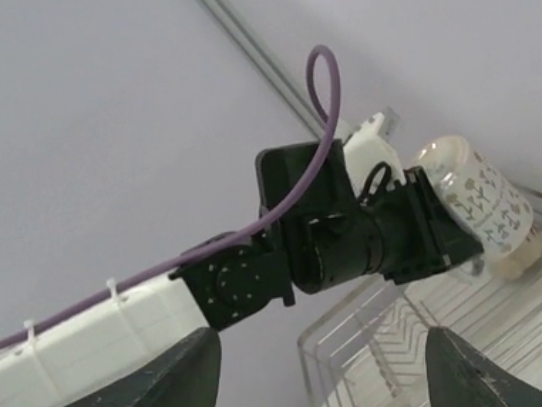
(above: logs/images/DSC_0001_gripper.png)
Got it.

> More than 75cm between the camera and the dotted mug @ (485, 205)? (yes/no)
no
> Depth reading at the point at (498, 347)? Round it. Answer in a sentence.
Measured from the camera, the point at (498, 347) is 67cm away.
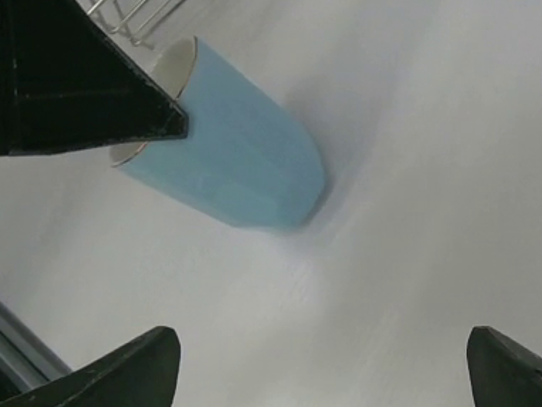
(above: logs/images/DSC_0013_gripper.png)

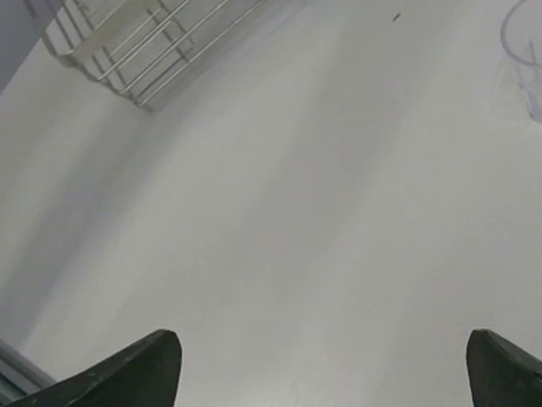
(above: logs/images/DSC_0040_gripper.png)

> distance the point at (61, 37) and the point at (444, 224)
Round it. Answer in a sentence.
The Euclidean distance from the point at (61, 37) to the point at (444, 224) measures 56cm.
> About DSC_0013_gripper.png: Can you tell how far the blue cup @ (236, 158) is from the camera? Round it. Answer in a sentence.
The range from the camera to the blue cup @ (236, 158) is 31cm.
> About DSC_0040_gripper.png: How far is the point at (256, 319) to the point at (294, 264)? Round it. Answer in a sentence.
The estimated distance from the point at (294, 264) to the point at (256, 319) is 5cm.
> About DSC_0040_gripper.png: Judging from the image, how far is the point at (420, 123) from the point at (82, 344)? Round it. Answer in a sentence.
The real-world distance between the point at (420, 123) and the point at (82, 344) is approximately 33cm.
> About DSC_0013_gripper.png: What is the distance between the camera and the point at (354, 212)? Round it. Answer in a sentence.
Seen from the camera, the point at (354, 212) lies at a depth of 35cm.
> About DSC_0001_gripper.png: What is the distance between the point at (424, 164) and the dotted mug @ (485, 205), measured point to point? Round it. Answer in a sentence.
The distance of the point at (424, 164) from the dotted mug @ (485, 205) is about 7cm.
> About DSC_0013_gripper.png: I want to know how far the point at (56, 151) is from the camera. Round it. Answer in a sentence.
The camera sees the point at (56, 151) at a depth of 25cm.
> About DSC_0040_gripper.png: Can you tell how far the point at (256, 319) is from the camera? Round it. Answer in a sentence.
Measured from the camera, the point at (256, 319) is 41cm away.
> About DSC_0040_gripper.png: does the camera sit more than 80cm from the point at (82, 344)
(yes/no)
no
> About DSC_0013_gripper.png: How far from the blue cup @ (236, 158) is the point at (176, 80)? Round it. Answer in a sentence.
Measured point to point, the point at (176, 80) and the blue cup @ (236, 158) are 5cm apart.
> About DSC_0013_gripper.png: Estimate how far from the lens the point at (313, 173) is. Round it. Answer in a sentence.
The distance from the camera to the point at (313, 173) comes out to 35cm.
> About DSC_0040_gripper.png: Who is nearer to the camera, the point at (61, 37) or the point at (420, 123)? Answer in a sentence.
Looking at the point at (61, 37) and the point at (420, 123), what sits nearer the lens is the point at (420, 123).
